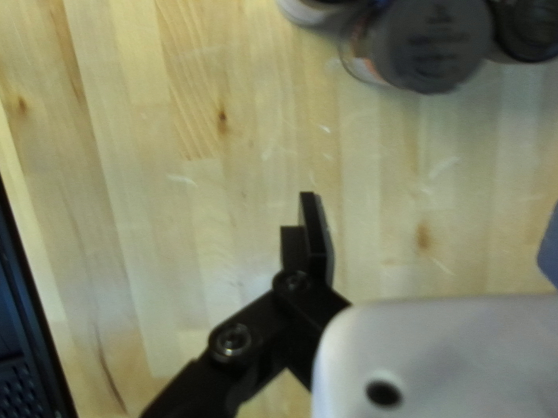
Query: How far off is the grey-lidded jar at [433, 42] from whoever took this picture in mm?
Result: I'd say 163mm.
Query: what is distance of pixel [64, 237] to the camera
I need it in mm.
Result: 306mm.
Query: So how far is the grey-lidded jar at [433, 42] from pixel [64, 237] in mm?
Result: Straight line: 280mm.
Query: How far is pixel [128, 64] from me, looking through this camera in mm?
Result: Depth: 268mm.
